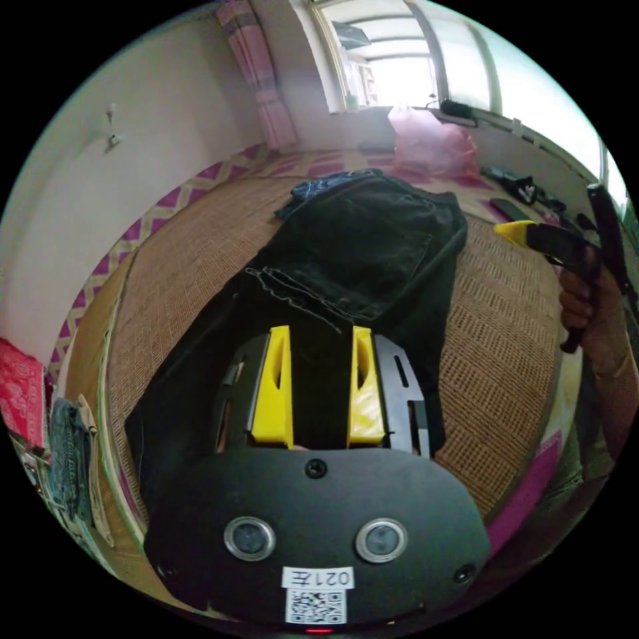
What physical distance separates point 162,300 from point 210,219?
49.5 cm

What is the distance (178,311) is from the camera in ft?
1.193

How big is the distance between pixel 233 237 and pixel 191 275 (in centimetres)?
16.6

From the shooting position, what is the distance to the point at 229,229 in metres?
0.538

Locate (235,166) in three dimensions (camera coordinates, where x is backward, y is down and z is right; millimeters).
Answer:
(-1271, -1469, -819)

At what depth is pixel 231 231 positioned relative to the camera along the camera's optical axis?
0.522m

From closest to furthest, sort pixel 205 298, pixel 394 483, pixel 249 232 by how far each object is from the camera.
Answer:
1. pixel 394 483
2. pixel 205 298
3. pixel 249 232

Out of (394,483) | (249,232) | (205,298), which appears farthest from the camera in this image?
(249,232)

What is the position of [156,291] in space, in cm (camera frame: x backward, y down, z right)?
(-45.6, -10.4, -53.3)

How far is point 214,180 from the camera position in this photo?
1243mm

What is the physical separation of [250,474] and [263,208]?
710 mm

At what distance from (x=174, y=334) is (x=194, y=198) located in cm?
167.7

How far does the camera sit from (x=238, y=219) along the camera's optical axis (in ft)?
1.864

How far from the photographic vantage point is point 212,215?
705 mm

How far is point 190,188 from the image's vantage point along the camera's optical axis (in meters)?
1.141

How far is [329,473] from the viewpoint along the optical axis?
4.5 centimetres

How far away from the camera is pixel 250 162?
1321 mm

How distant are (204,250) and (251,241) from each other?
201 millimetres

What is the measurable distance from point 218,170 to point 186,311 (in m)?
1.736

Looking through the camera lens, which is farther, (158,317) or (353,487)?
(158,317)

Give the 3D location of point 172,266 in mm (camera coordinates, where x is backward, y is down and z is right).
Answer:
(-520, -204, -529)

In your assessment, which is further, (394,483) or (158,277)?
(158,277)

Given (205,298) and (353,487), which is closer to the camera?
(353,487)
